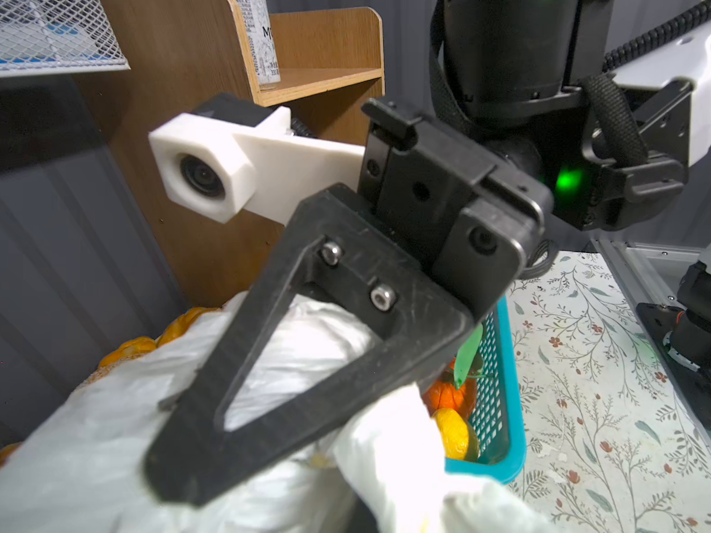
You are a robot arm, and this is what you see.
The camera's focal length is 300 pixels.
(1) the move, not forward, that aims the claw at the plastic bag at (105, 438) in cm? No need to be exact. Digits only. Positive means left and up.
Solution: [+6, +3]
